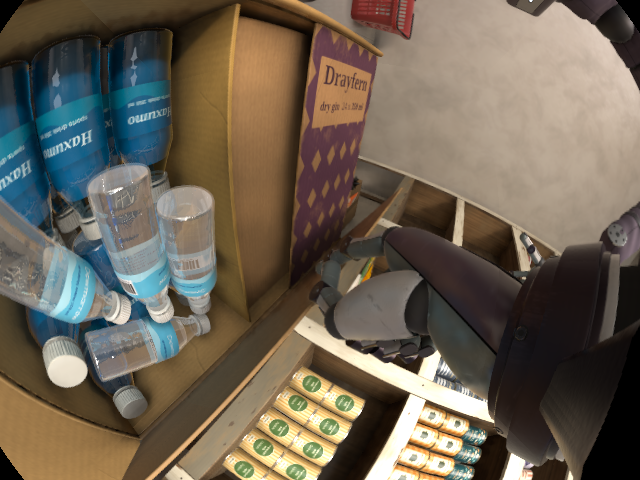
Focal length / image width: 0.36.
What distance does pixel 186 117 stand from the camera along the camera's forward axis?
163 millimetres

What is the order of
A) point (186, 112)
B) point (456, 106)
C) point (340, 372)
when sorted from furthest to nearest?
point (456, 106) > point (340, 372) > point (186, 112)

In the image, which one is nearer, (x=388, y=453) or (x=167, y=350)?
(x=167, y=350)

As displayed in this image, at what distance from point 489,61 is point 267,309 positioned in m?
1.475

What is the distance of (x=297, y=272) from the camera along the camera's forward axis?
365 millimetres

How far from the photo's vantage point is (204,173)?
186mm

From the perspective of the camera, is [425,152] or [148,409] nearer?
[148,409]

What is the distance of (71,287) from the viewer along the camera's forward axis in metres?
0.091

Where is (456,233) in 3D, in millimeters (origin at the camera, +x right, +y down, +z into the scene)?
(626, -30, 926)

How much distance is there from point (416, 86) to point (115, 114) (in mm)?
1400

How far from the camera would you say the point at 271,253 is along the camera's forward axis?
31.2 centimetres

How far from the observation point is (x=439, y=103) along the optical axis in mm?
1020

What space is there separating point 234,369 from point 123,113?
23.5 centimetres

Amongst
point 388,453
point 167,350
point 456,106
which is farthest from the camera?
point 456,106

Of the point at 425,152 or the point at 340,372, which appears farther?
the point at 425,152

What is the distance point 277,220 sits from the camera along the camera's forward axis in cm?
29.0

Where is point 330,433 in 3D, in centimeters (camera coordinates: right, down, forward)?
(2.6, 47.8, 42.6)

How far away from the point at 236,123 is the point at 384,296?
17.1 centimetres

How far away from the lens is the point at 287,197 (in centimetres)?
28.8

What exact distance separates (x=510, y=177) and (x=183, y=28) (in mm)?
1544

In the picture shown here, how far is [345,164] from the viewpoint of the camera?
34.8 centimetres

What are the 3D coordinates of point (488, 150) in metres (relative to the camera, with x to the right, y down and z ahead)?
(0.972, -0.516, 1.004)

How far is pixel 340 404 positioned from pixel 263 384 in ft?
0.675
